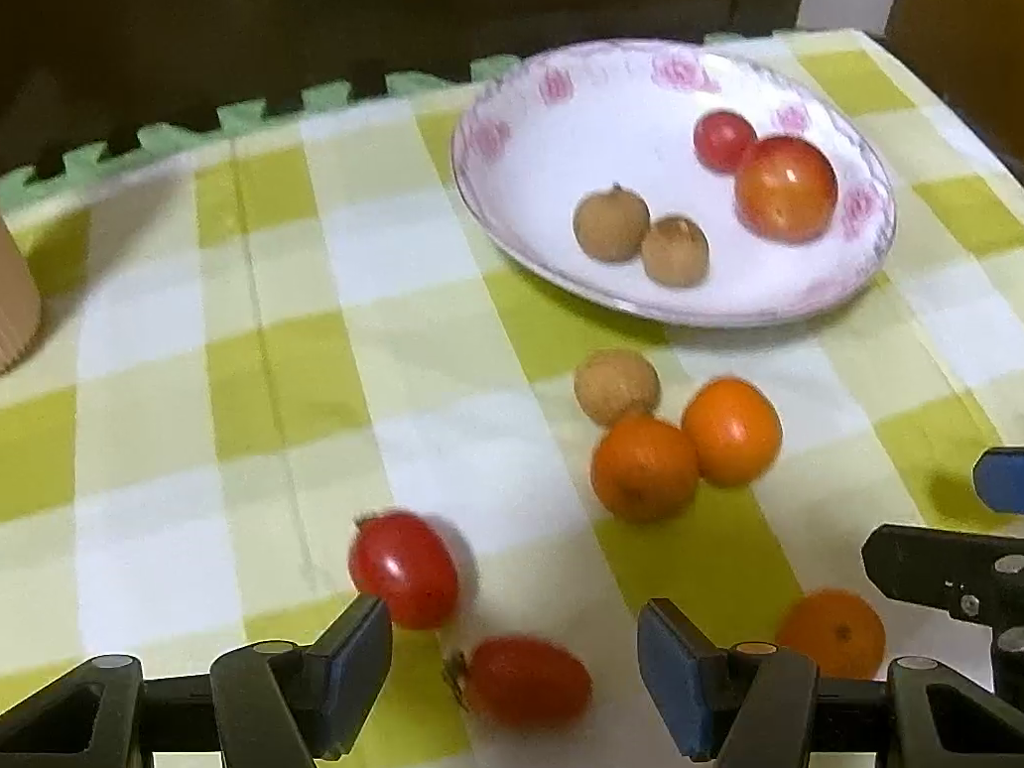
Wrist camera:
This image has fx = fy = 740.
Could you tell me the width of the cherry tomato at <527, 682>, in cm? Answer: 3.4
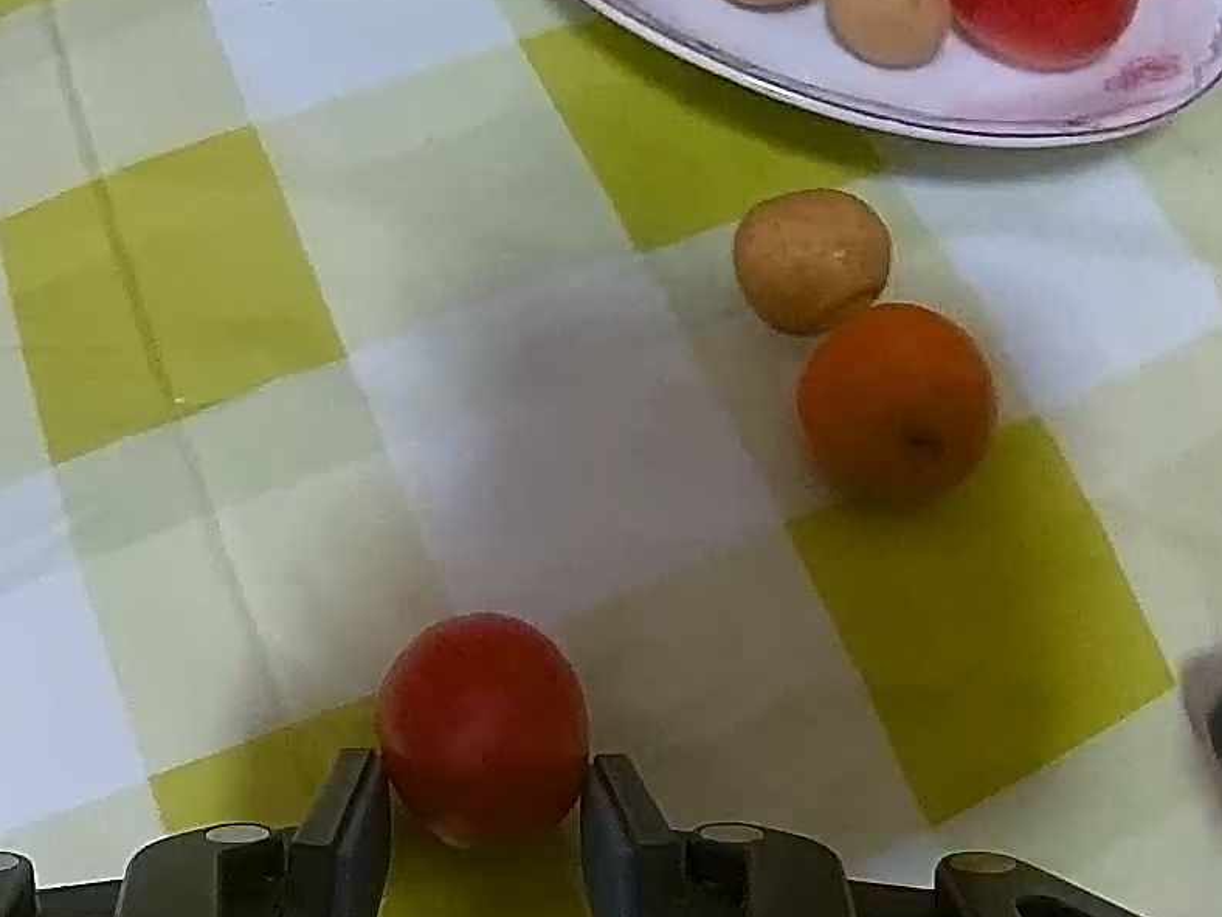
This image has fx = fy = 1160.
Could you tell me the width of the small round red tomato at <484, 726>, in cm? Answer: 2.7
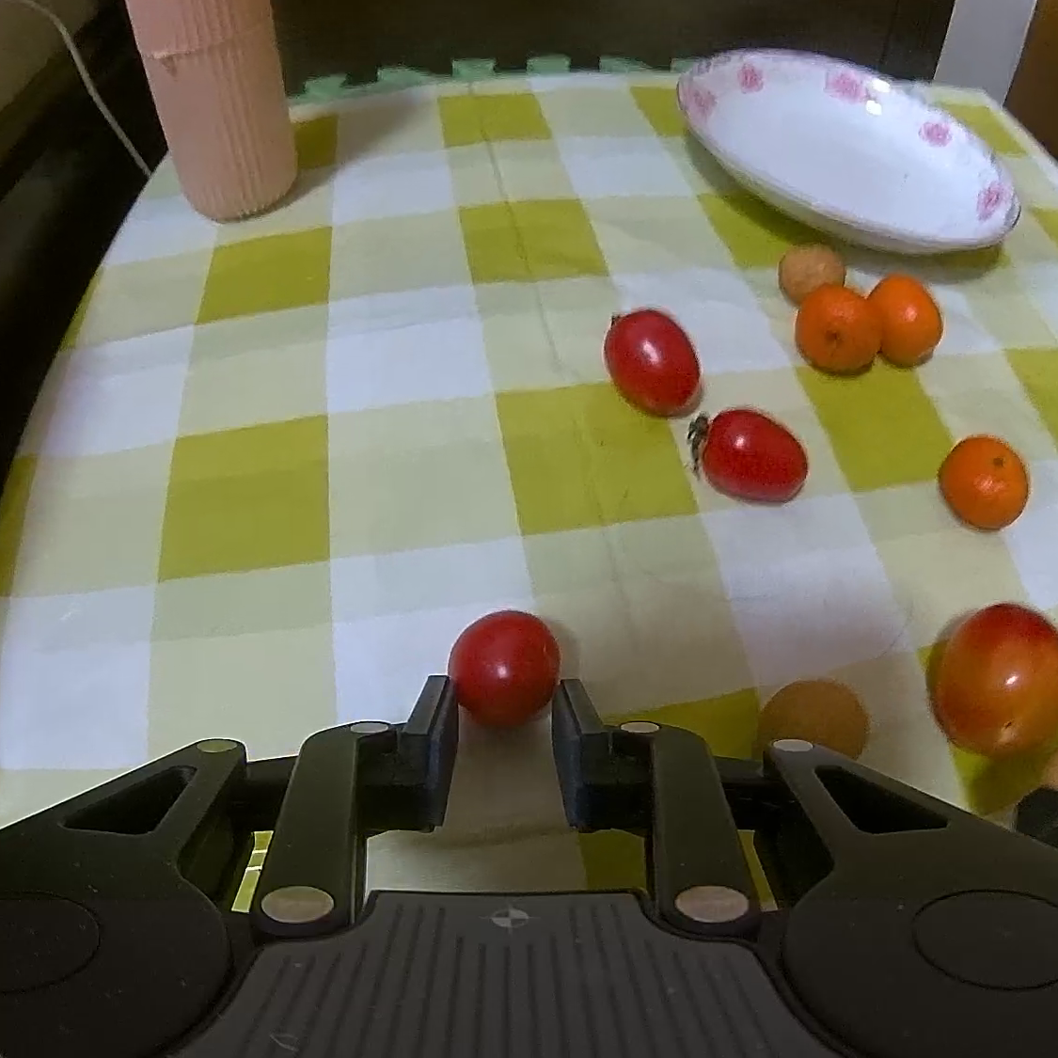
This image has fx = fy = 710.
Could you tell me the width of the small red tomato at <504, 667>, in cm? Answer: 2.5
